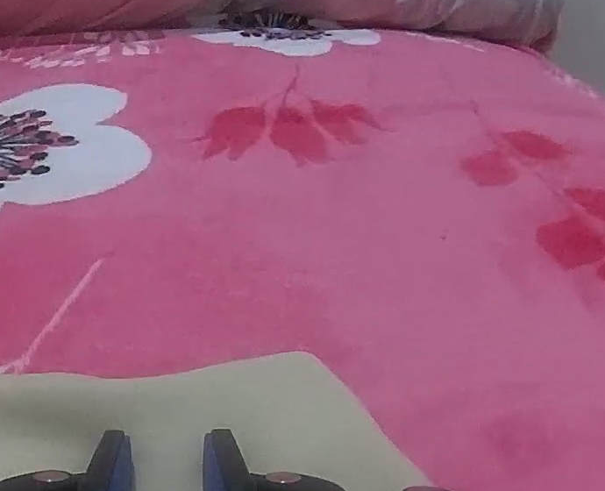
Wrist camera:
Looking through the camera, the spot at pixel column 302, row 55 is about 58.2 cm away.
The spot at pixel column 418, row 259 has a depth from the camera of 28.8 cm.
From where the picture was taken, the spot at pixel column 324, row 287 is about 26.1 cm away.
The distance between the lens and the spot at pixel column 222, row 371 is 16.1 cm.
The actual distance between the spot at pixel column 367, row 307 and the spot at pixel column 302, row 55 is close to 38.6 cm.
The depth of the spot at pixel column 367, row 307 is 24.9 cm.
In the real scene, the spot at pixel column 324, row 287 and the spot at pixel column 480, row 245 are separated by 9.2 cm, point to point.
